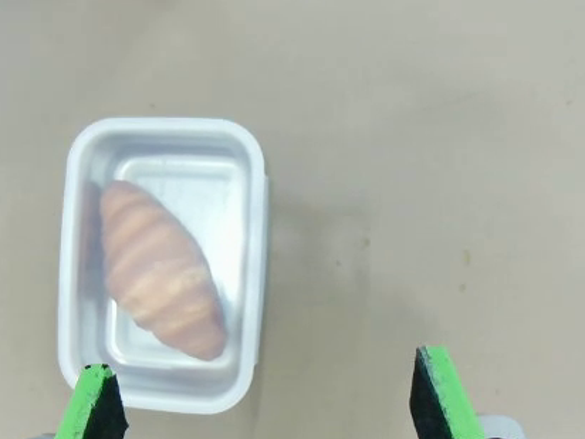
Input: Please compare point (x=537, y=14) and the croissant roll seen at (x=161, y=270) and say which is nearer to the camera.
Output: croissant roll seen at (x=161, y=270)
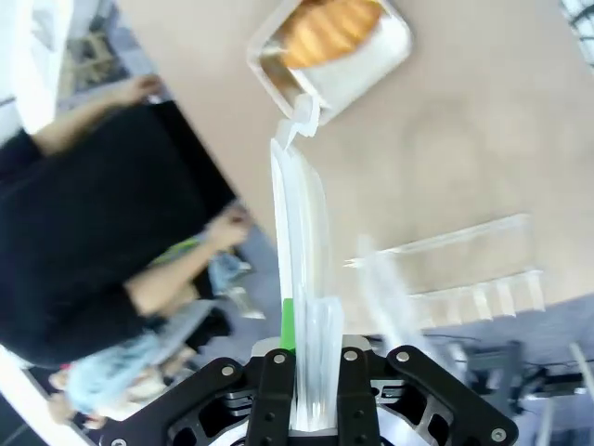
Input: Please compare the tin seen at (x=371, y=64) and the rack seen at (x=465, y=269) and say which is nearer to the camera.
Output: tin
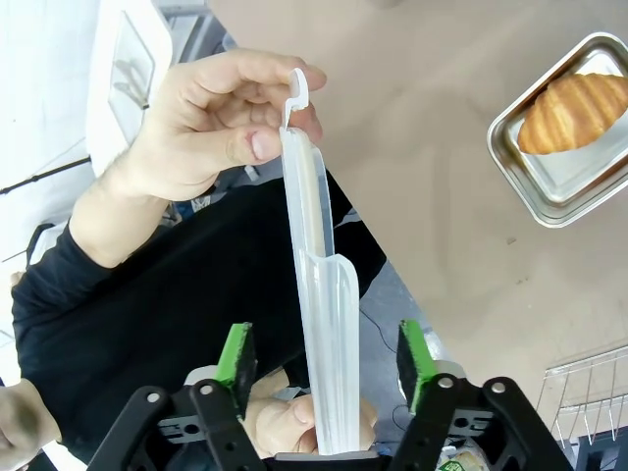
Input: Please compare point (x=470, y=212) and the uncovered container seen at (x=549, y=187) and say which is nearer to the camera.
Output: uncovered container seen at (x=549, y=187)
